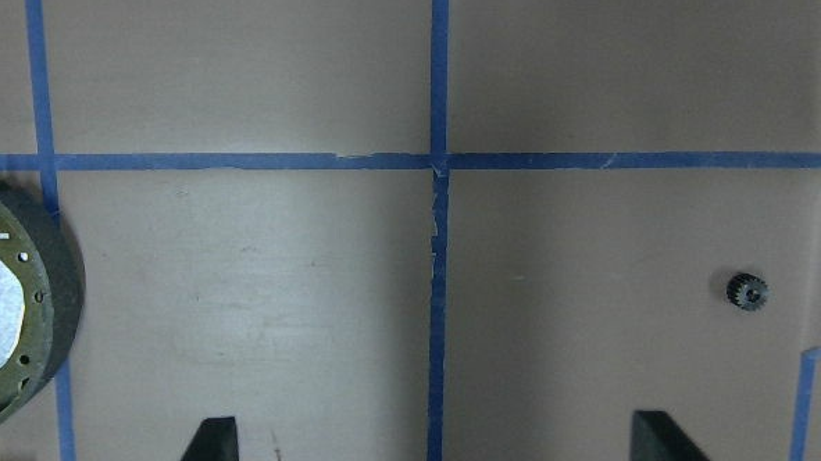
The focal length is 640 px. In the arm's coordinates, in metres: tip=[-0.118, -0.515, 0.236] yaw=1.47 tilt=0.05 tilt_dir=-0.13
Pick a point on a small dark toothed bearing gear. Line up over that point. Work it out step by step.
Small dark toothed bearing gear: pixel (748, 290)
Spot straight below the gripper: (400, 228)
Gap right in the image: about 0.216 m
Gap up in the image: about -0.040 m
Image right, in the arm's axes = (cos(yaw), sin(yaw)) = (cos(1.47), sin(1.47)) = (0.101, 0.995)
Image up, in the arm's axes = (-sin(yaw), cos(yaw)) = (-0.995, 0.101)
Move = gap right * image right + gap up * image up = 0.216 * (0.101, 0.995) + (-0.040) * (-0.995, 0.101) = (0.062, 0.211) m
New position = tip + move = (-0.118, -0.515) + (0.062, 0.211) = (-0.056, -0.304) m
Distance to move = sqrt(0.062^2 + 0.211^2) = 0.220 m
Lined up to begin with (within 0.02 m)? 0.220 >= 0.02, so no
